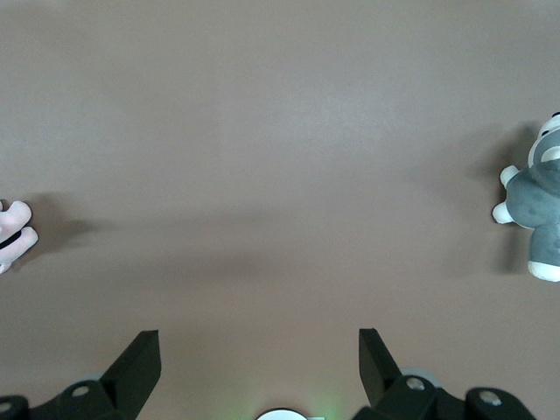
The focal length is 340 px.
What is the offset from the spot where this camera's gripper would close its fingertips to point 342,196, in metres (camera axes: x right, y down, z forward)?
(0.128, -0.089, 0.496)

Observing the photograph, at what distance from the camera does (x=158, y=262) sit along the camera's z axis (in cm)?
68.4

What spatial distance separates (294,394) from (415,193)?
493mm

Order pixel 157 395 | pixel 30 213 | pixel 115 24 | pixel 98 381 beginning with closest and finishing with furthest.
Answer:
pixel 98 381 → pixel 115 24 → pixel 30 213 → pixel 157 395

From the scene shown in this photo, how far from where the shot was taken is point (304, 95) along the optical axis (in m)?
0.631

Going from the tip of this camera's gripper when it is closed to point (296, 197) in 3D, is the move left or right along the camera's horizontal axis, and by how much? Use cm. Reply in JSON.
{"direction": "right", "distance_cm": 3.8}

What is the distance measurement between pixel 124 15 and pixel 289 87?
1.072ft

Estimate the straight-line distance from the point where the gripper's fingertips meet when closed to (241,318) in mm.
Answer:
566

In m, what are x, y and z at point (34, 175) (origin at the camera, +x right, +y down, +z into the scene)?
(-0.485, -0.071, 0.658)

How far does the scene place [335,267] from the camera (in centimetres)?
68.2

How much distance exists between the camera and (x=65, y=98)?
2.081ft

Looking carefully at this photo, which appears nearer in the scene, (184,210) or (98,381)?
(98,381)

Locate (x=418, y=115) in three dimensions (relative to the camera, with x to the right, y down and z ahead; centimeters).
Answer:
(25.7, -18.0, 63.4)

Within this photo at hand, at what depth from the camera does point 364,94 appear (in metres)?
0.630

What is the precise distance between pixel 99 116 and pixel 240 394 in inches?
25.09

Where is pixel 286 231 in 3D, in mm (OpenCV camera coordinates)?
(9, 40, 671)

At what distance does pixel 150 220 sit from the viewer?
26.40 inches

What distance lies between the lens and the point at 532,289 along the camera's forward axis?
26.95 inches

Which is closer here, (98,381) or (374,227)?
(98,381)

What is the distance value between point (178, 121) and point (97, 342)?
496 mm

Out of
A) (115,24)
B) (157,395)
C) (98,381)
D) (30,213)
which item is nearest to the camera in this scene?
(98,381)

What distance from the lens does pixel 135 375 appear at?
4.88 inches

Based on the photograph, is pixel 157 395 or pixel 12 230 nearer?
pixel 12 230

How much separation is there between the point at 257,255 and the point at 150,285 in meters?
0.231

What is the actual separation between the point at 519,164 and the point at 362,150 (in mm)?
304

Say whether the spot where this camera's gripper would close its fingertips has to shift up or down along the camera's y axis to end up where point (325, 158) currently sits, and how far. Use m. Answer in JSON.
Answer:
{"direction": "up", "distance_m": 0.160}

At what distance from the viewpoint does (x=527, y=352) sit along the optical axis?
0.706 m
